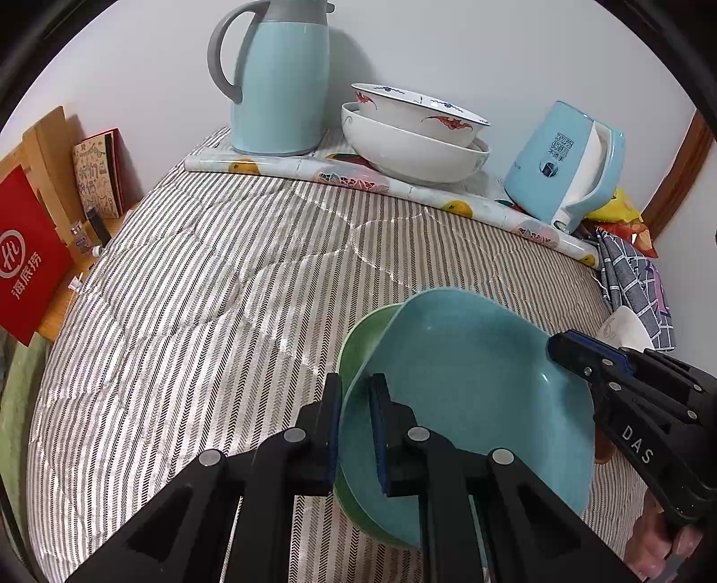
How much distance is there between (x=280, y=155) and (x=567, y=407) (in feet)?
1.252

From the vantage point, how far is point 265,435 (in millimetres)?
142

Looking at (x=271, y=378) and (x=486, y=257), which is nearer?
(x=271, y=378)

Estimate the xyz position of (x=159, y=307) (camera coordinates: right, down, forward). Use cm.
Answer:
(-14.6, -0.4, 17.0)

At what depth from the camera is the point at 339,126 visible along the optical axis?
380 millimetres

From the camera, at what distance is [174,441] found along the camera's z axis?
126 millimetres

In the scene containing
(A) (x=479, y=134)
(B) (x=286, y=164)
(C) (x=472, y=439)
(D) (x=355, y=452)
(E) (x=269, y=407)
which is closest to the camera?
(D) (x=355, y=452)

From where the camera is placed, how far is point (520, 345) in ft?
0.500

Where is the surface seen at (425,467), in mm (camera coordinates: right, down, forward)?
(20, 44, 67)

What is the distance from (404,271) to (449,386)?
0.377 ft

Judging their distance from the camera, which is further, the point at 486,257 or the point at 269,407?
the point at 486,257

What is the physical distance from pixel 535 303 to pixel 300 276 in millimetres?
234

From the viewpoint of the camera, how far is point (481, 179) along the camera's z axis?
382 mm

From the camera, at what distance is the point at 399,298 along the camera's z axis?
21.2 cm

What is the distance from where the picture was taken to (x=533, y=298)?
0.247 meters

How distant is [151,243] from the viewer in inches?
7.93

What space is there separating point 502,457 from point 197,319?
19.2cm
